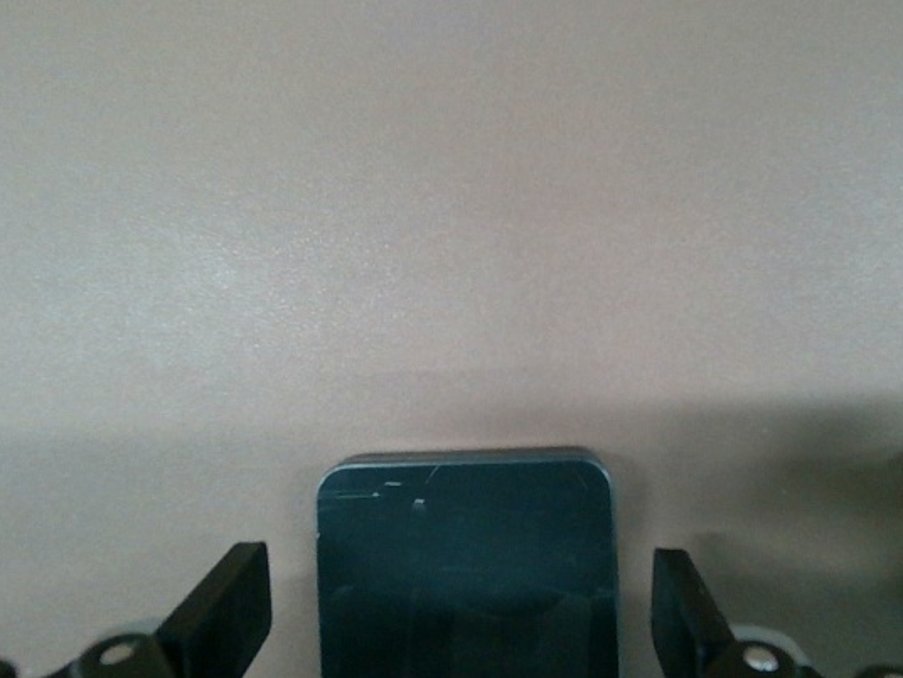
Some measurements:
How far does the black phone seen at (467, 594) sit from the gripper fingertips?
Approximately 0.3in.
